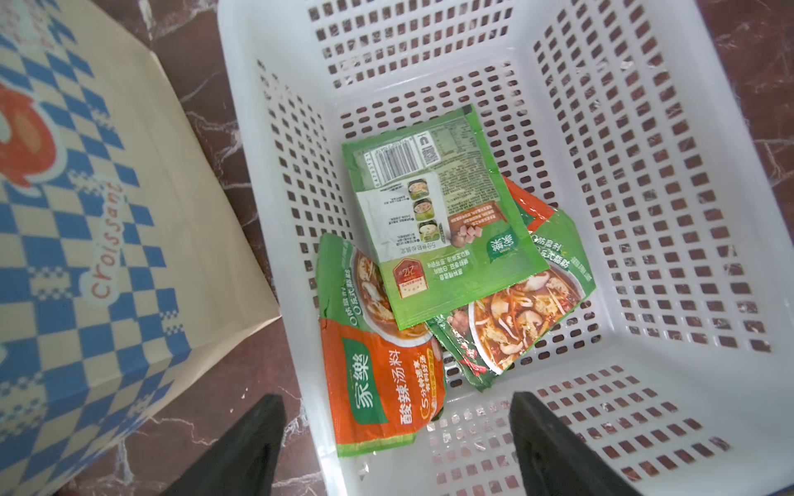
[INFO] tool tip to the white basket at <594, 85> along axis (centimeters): 18
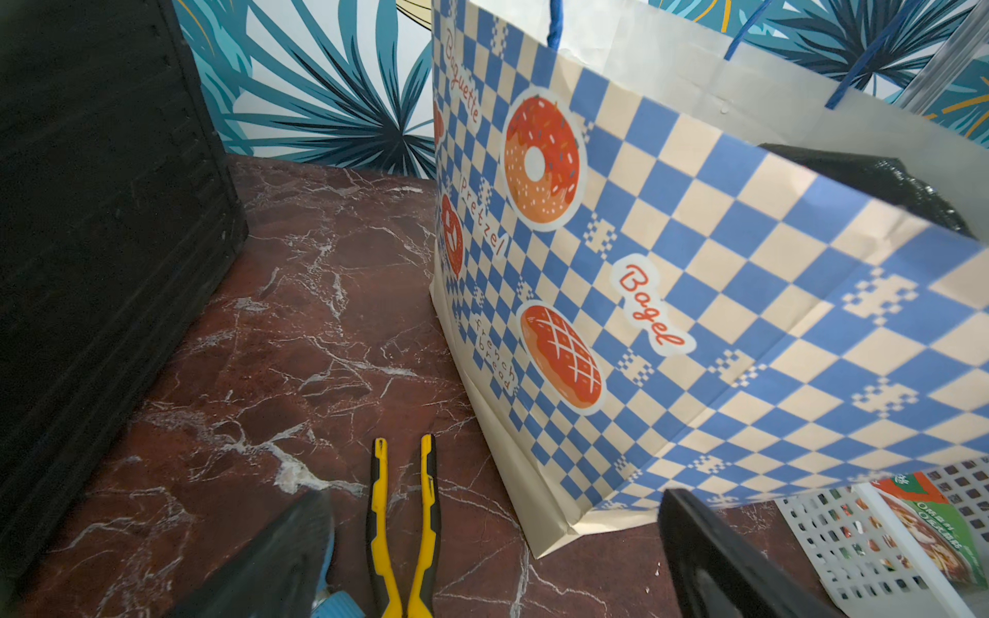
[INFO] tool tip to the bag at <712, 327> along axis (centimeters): 3
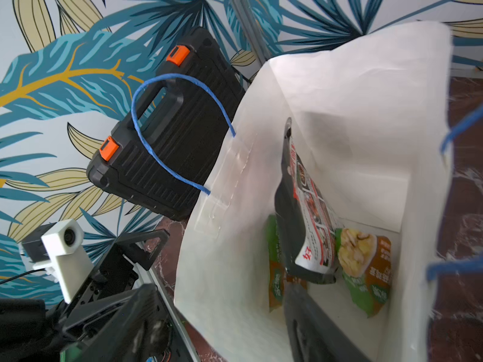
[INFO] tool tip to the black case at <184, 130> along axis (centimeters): 39
